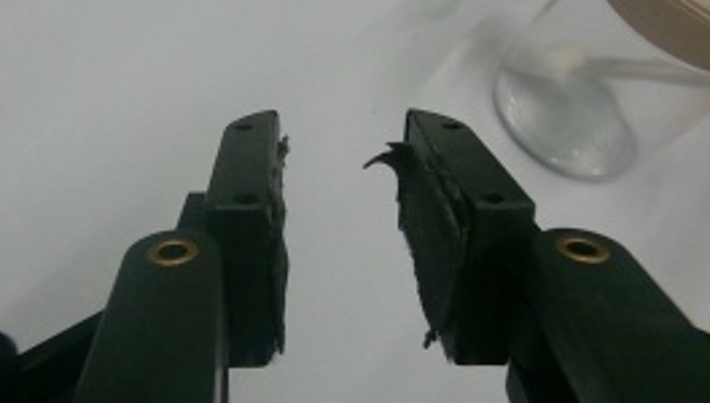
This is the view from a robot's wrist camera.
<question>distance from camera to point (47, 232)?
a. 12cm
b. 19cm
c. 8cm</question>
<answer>b</answer>
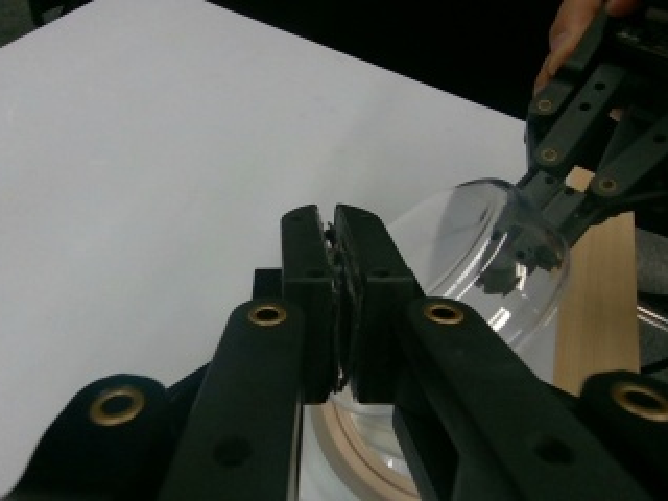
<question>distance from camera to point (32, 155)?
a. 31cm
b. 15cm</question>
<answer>a</answer>
